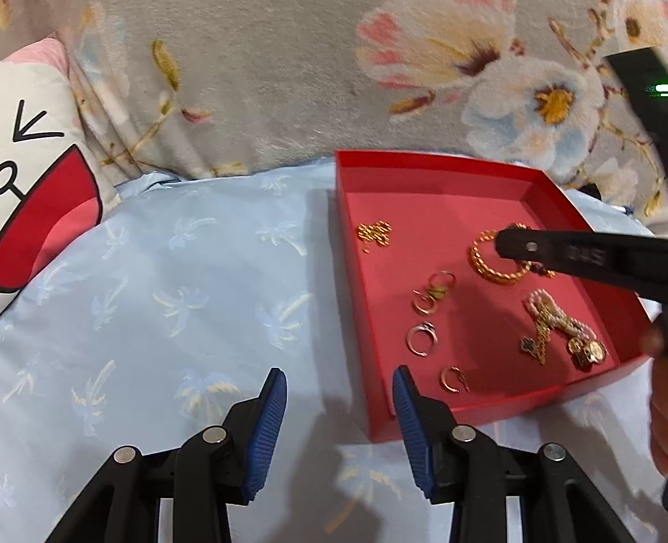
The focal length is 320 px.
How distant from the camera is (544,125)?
32.1cm

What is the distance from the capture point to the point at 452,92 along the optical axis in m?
0.31

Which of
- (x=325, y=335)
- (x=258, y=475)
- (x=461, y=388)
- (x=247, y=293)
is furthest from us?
(x=247, y=293)

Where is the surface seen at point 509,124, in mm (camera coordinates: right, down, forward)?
(226, -196, 332)

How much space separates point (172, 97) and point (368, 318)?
1.137 feet

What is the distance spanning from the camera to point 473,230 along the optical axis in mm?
282

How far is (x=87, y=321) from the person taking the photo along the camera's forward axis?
198mm

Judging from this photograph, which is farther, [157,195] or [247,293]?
[157,195]

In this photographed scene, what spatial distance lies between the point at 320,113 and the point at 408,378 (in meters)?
0.33

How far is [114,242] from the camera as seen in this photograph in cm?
25.1

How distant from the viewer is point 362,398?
0.561ft

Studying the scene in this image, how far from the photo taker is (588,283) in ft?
0.76

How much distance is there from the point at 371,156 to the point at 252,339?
0.644ft

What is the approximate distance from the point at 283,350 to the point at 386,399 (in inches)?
3.36

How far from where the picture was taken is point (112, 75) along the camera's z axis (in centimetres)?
26.3

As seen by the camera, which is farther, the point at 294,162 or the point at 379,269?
the point at 294,162

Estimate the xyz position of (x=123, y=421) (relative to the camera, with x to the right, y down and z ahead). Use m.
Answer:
(-0.129, 0.089, 0.144)

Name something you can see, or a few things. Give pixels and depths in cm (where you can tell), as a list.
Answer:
- cartoon-face pillow [5,191]
- gold bangle [489,272]
- red tray [440,160]: 29.0 cm
- floral plush blanket [261,63]: 28.4 cm
